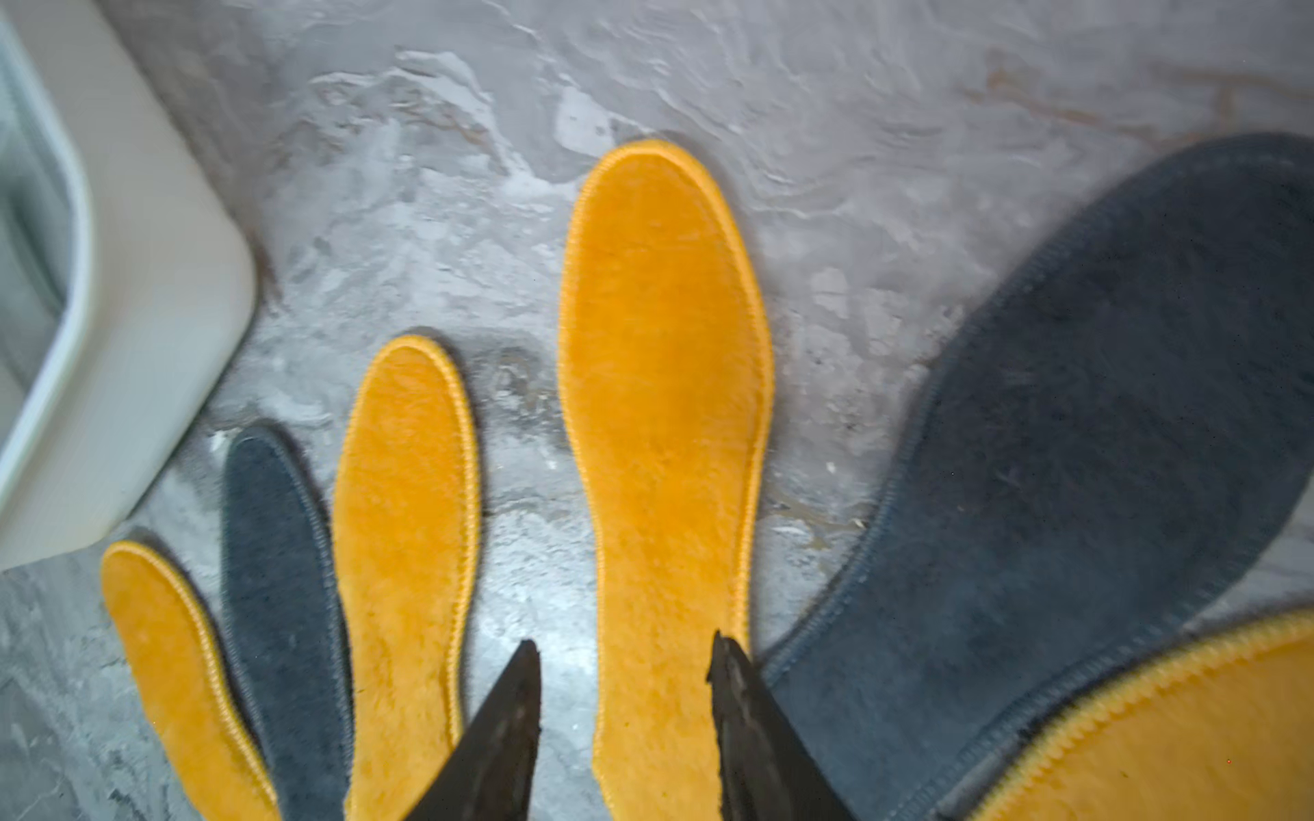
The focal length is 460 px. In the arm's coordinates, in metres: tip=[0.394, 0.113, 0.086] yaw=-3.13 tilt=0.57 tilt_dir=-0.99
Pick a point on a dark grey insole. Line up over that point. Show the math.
Dark grey insole: pixel (1106, 457)
Going straight down, the gripper lands at: (697, 563)
Error right in the image ~ 0.111 m
Error up in the image ~ 0.039 m
Image right, in the arm's axes = (cos(yaw), sin(yaw)) = (cos(-3.13), sin(-3.13)) = (-1.000, -0.012)
Image up, in the arm's axes = (-sin(yaw), cos(yaw)) = (0.012, -1.000)
Move = error right * image right + error up * image up = 0.111 * (-1.000, -0.012) + 0.039 * (0.012, -1.000) = (-0.111, -0.040) m
Goal = tip + move = (0.394, 0.113) + (-0.111, -0.040) = (0.283, 0.073) m
Distance to move = sqrt((-0.111)**2 + (-0.040)**2) = 0.118 m
Already lined up (within 0.02 m)? 0.118 >= 0.02, so no
